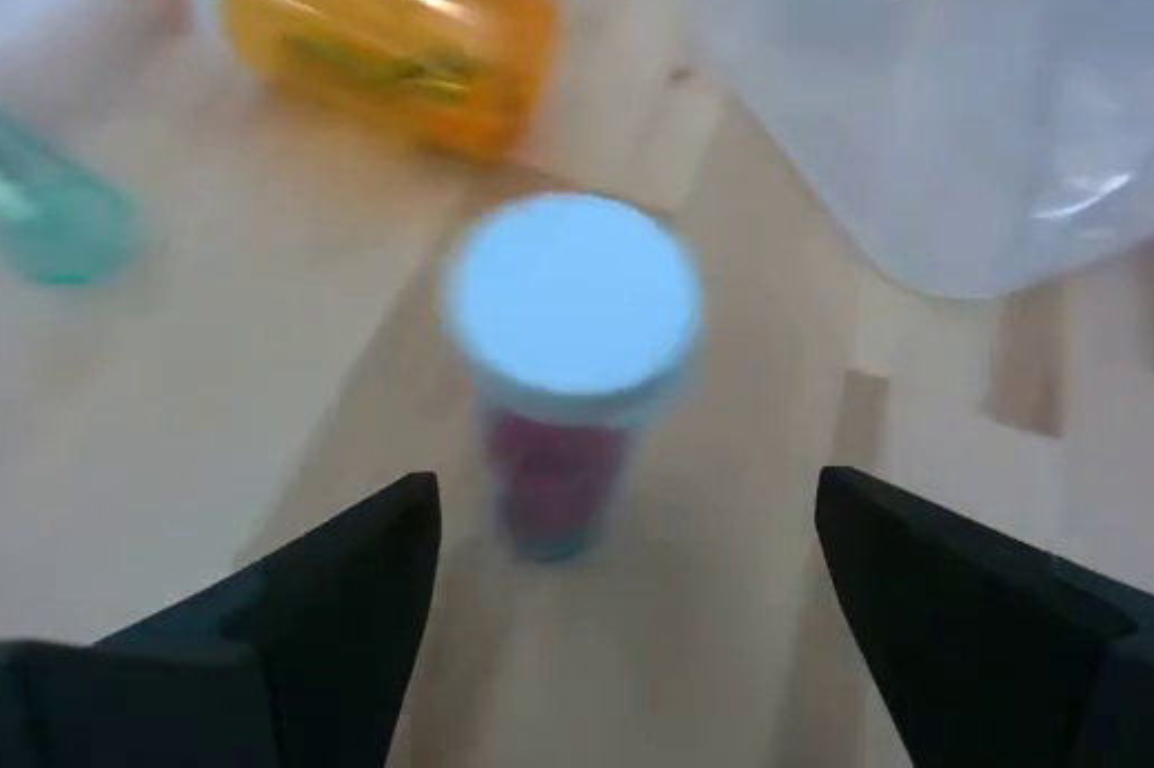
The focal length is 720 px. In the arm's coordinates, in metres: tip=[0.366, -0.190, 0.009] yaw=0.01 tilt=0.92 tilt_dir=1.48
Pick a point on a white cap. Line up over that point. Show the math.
White cap: pixel (569, 280)
Going straight down, the gripper lands at: (626, 501)
Offset right in the picture ≈ -0.014 m
Offset up in the picture ≈ 0.006 m
Picture right, in the arm's axes = (cos(yaw), sin(yaw)) = (cos(0.01), sin(0.01)) = (1.000, 0.010)
Picture up, in the arm's axes = (-sin(yaw), cos(yaw)) = (-0.010, 1.000)
Move = offset right × picture right + offset up × picture up = -0.014 × (1.000, 0.010) + 0.006 × (-0.010, 1.000) = (-0.014, 0.006) m
Target = tip + move = (0.366, -0.190) + (-0.014, 0.006) = (0.352, -0.184) m
Distance to move = √((-0.014)² + 0.006²) = 0.015 m
Lined up already (within 0.02 m)? 0.015 < 0.02, so yes
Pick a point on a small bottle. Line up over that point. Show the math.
Small bottle: pixel (416, 45)
Going straight down, the gripper lands at: (626, 501)
Offset right in the picture ≈ -0.040 m
Offset up in the picture ≈ 0.089 m
Picture right, in the arm's axes = (cos(yaw), sin(yaw)) = (cos(0.01), sin(0.01)) = (1.000, 0.010)
Picture up, in the arm's axes = (-sin(yaw), cos(yaw)) = (-0.010, 1.000)
Move = offset right × picture right + offset up × picture up = -0.040 × (1.000, 0.010) + 0.089 × (-0.010, 1.000) = (-0.041, 0.089) m
Target = tip + move = (0.366, -0.190) + (-0.041, 0.089) = (0.325, -0.101) m
Distance to move = √((-0.041)² + 0.089²) = 0.098 m
Lined up already (within 0.02 m)? 0.098 ≥ 0.02, so no
